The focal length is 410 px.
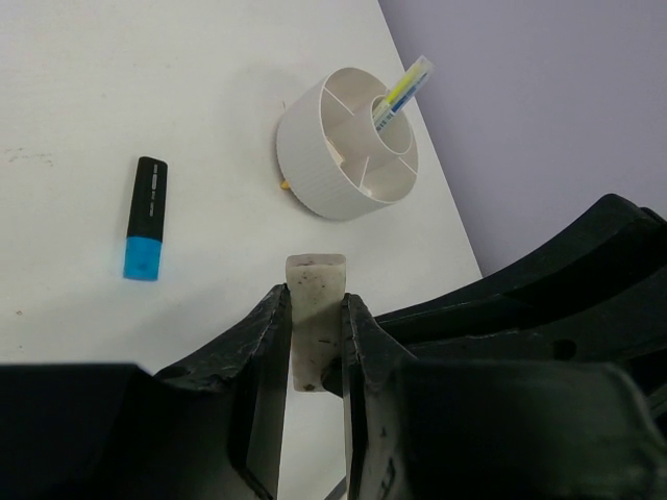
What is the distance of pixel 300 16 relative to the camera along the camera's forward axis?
52.7 centimetres

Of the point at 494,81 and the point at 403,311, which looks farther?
the point at 494,81

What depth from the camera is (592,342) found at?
4.57 inches

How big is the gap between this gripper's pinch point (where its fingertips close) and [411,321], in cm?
3.8

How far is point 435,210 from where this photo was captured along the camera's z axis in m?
0.648

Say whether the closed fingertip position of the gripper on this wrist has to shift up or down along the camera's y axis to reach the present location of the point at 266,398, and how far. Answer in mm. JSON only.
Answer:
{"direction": "down", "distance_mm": 20}

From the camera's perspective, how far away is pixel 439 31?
0.660 metres

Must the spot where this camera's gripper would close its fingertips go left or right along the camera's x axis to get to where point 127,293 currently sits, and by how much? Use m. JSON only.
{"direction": "left", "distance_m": 0.157}

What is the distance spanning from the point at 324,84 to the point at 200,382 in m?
0.366

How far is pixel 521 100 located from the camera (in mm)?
619

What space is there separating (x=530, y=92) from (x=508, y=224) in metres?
0.213

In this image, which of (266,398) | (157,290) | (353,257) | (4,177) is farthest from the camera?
(353,257)

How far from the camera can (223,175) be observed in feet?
1.320

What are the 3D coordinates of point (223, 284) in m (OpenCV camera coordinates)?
(-0.102, 0.029, 0.379)

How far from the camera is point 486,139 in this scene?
2.209 feet

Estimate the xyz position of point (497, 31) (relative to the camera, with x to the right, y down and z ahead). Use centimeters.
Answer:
(24.6, -33.3, 60.7)

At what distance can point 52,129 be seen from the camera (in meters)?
0.309

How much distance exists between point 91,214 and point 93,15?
0.583ft

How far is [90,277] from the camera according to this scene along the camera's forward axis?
0.306 meters

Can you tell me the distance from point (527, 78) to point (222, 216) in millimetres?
501

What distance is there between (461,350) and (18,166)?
0.324m

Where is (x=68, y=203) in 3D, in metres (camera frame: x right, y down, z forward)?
(-0.201, -0.038, 0.307)

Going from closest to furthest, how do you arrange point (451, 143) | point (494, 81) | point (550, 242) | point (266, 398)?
point (266, 398) → point (550, 242) → point (494, 81) → point (451, 143)

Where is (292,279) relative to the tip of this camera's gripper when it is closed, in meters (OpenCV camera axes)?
(-0.008, -0.008, -0.011)

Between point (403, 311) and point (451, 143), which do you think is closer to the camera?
point (403, 311)

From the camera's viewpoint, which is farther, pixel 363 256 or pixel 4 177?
pixel 363 256

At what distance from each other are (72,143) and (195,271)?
0.455 feet
